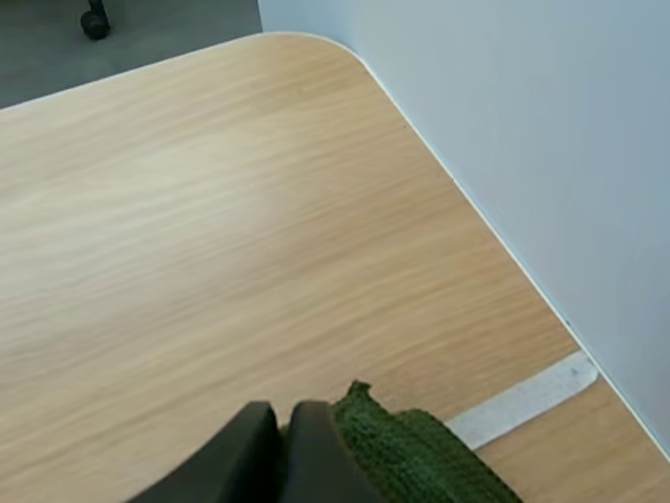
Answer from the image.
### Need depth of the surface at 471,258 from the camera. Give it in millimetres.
About 228 mm.

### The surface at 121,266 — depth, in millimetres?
About 232 mm.

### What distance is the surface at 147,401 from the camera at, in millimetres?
About 201 mm.

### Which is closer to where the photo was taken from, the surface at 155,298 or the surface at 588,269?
The surface at 588,269.

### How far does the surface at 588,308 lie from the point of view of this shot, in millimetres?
About 195 mm.

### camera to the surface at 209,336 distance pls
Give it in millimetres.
About 213 mm.

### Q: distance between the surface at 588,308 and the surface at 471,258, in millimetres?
About 48 mm.

